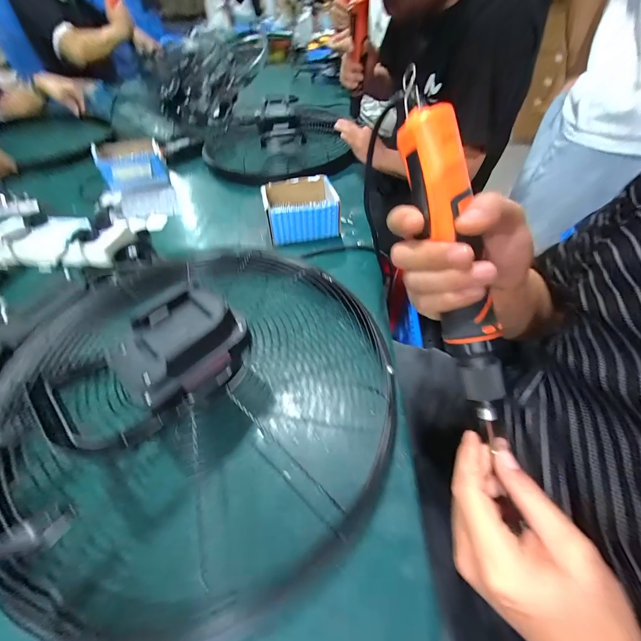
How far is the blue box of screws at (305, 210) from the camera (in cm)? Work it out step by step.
Endpoints: (266, 215), (340, 202)
Physical size ~ 14.9 cm
Size in the image = sqrt((340 - 266)**2 + (215 - 202)**2) = 75 px
Focal length ~ 270 px
Depth = focal length * physical size / size in the image = 270 * 14.9 / 75 = 53.6 cm
